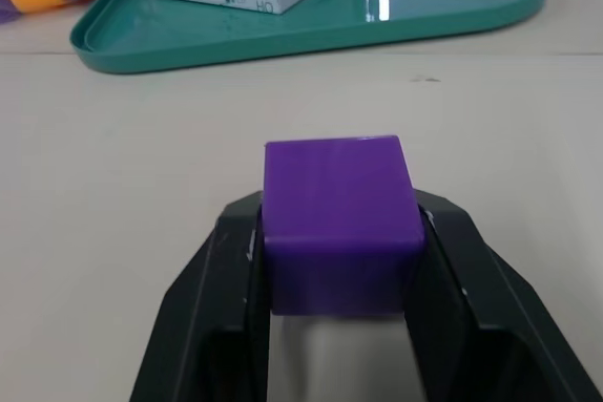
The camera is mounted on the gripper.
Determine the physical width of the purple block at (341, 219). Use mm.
29 millimeters.
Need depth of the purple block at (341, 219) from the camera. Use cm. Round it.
7 centimeters.
